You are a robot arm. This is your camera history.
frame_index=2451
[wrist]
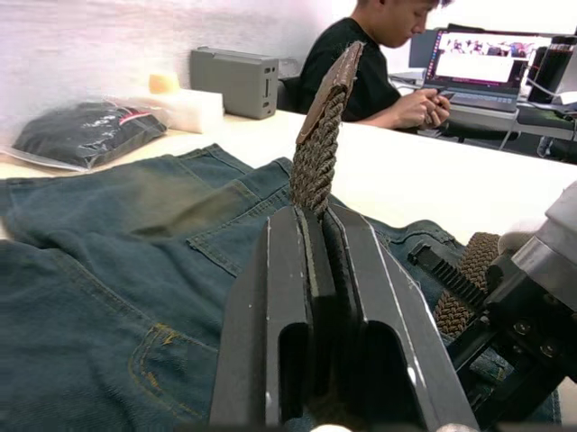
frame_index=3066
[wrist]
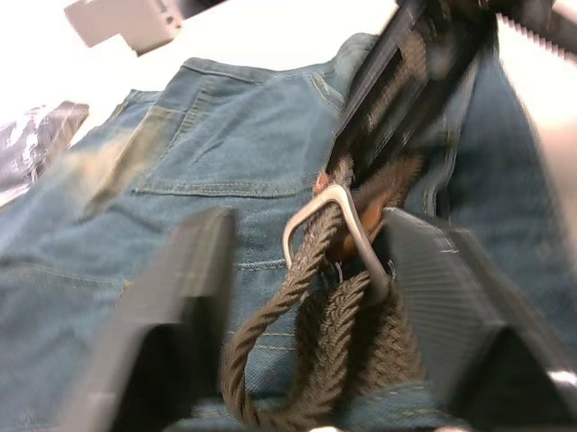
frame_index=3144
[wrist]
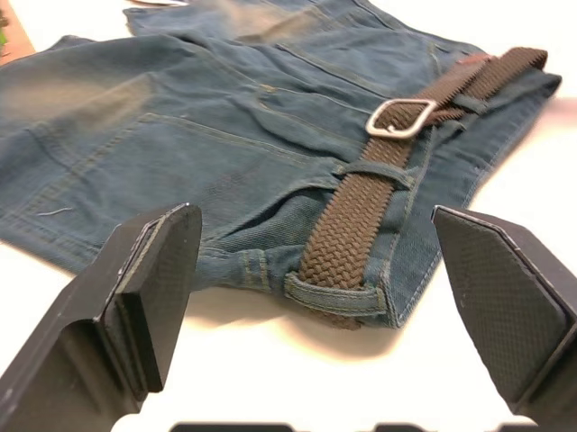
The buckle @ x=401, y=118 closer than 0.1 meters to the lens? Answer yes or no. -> No
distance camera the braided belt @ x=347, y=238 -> 0.197 meters
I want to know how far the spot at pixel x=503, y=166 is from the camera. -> 0.273 meters
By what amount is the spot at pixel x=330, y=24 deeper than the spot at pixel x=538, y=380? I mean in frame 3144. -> 0.387 meters
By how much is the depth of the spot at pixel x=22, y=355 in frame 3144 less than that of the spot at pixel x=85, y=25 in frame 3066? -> 0.600 meters
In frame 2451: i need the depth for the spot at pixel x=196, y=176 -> 0.453 meters
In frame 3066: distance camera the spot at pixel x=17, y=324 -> 0.225 meters
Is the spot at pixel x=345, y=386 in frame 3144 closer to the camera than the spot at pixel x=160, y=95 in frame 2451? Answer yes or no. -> Yes
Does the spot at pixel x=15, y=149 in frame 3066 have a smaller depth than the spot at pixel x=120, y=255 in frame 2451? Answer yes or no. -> No
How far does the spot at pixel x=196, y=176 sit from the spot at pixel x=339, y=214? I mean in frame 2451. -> 0.396 meters
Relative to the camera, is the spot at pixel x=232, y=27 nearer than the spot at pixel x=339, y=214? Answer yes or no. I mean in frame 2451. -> No
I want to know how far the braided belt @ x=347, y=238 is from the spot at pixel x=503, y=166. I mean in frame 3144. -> 0.162 meters
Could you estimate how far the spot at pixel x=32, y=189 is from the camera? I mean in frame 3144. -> 0.267 meters
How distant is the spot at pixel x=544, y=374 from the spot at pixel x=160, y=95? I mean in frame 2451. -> 0.681 meters
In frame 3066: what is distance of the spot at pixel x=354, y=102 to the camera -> 0.138 meters
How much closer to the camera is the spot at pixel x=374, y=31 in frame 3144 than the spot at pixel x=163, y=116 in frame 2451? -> 0.209 meters
